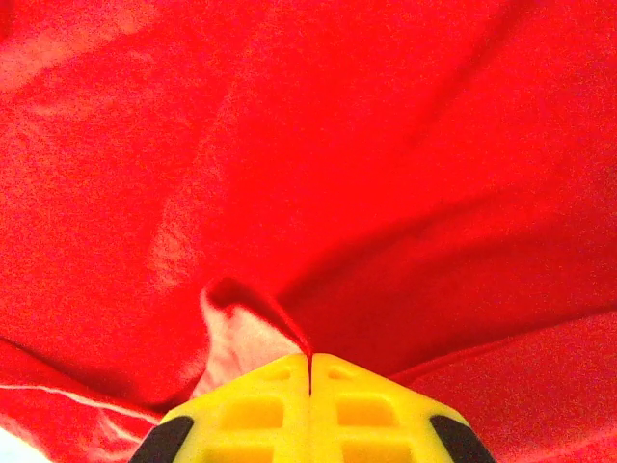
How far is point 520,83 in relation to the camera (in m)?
0.13

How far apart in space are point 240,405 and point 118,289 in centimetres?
17.3

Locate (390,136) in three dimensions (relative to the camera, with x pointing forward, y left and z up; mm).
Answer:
(146, -33, 37)

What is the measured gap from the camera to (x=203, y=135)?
0.18 metres

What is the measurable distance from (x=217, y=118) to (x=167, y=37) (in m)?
0.05

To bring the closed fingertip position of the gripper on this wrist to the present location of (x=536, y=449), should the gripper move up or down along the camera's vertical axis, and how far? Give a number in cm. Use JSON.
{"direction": "down", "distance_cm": 4.1}

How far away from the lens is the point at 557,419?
12.9 cm

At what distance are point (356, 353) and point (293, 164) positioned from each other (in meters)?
0.09

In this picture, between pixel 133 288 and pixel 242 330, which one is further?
pixel 133 288

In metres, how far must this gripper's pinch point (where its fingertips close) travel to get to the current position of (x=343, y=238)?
0.07

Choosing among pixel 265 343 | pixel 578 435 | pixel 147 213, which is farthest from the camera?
pixel 147 213

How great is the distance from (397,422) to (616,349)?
0.11m

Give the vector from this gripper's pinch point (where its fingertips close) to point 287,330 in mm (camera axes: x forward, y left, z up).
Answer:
(79, 9, -9)

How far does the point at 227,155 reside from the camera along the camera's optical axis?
0.570 ft

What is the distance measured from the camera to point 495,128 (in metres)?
0.13

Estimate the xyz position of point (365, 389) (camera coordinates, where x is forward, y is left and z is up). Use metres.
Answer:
(0.071, -0.012, -0.030)

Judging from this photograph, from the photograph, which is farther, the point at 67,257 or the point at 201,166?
the point at 67,257

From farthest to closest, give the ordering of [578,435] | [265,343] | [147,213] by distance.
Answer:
[147,213] → [265,343] → [578,435]

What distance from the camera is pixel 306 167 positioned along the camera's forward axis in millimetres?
159

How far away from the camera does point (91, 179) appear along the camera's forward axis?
213 millimetres

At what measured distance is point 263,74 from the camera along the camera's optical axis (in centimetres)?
16.1

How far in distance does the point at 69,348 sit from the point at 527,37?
0.938 ft

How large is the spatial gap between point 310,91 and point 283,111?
1.4 centimetres

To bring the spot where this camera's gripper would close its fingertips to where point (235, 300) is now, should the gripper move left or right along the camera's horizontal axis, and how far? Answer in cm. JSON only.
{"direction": "left", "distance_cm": 3.4}

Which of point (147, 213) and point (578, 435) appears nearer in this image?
point (578, 435)

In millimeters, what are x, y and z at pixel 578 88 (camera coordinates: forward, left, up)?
(122, -89, 47)

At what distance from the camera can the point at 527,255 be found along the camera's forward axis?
0.440 feet
